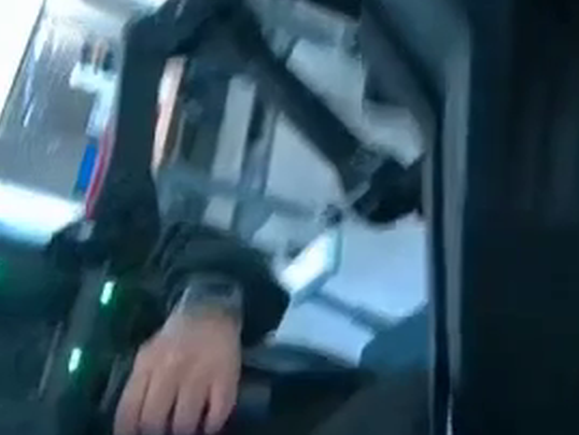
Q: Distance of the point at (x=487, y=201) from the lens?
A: Its depth is about 6 centimeters.
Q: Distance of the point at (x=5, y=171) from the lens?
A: Its depth is about 502 centimeters.
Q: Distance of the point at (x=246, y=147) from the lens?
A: Its depth is about 436 centimeters.
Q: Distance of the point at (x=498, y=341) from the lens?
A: Its depth is about 7 centimeters.
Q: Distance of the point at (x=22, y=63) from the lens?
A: Its depth is about 510 centimeters.
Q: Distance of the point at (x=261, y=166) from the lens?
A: Its depth is about 423 centimeters.
